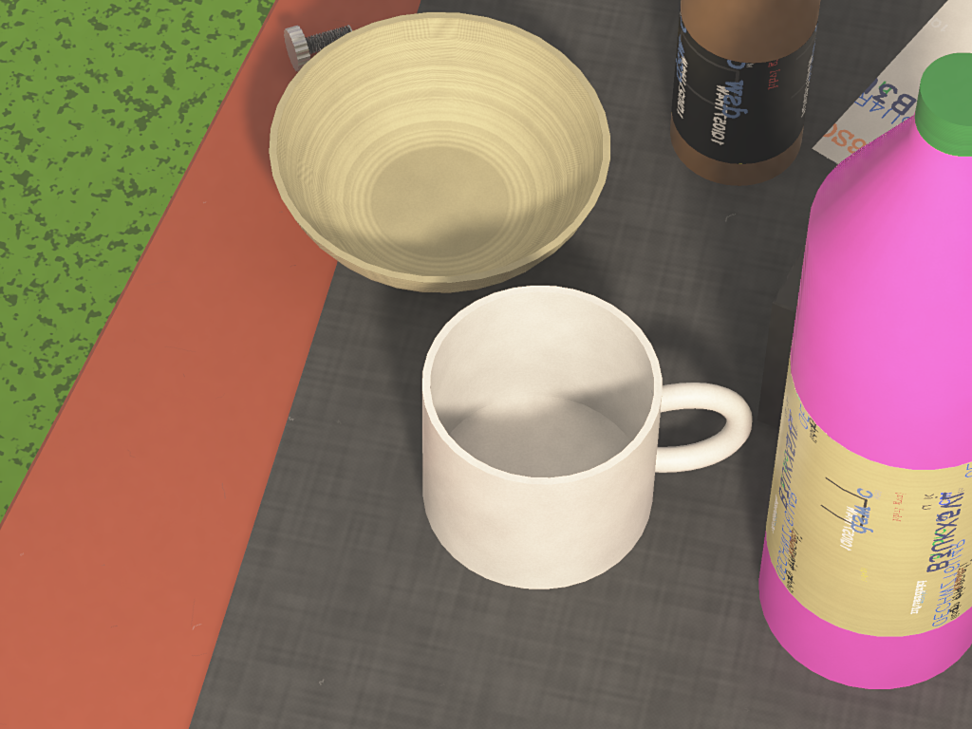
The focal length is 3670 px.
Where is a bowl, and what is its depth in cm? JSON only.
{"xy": [439, 151], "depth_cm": 153.8}
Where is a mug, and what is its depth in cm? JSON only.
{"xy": [551, 419], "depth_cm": 146.2}
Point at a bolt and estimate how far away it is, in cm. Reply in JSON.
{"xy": [308, 45], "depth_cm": 156.1}
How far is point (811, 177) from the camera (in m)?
1.54
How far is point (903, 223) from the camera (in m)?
1.19
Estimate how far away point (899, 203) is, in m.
1.19
